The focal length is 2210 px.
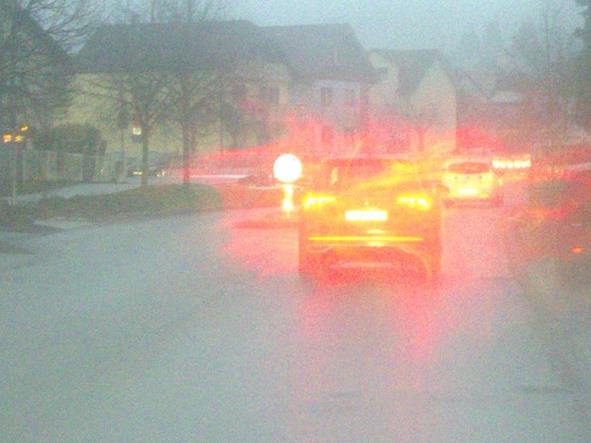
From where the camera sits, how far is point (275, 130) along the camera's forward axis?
1904 inches

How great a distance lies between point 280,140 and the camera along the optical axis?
48423mm

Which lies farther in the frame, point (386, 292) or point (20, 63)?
point (20, 63)

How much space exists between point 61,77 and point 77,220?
24.1ft

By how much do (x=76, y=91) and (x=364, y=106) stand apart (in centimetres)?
627

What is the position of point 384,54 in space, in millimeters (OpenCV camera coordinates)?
(1949, -3630, 48269)

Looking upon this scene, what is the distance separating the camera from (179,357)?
58.1ft

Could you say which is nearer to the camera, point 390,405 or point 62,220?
point 390,405

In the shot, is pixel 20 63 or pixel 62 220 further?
pixel 62 220

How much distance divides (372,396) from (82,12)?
111 feet

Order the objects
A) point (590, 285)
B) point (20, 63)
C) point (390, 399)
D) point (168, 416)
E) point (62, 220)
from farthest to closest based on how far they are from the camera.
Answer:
1. point (62, 220)
2. point (20, 63)
3. point (590, 285)
4. point (390, 399)
5. point (168, 416)

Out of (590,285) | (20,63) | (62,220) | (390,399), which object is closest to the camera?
(390,399)

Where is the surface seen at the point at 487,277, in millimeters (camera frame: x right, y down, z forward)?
(2386, 696, 27428)

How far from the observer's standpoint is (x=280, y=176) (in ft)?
159

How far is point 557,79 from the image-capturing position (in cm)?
6226

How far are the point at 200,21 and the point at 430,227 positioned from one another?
1718 inches

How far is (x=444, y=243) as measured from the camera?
2749 centimetres

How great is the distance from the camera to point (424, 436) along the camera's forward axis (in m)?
12.7

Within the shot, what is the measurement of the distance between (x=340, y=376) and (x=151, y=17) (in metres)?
54.7

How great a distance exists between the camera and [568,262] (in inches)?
1047

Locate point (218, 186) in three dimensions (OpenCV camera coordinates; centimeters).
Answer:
(-169, -78, 4852)

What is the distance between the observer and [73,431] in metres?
12.7

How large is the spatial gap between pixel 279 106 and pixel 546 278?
73.5ft
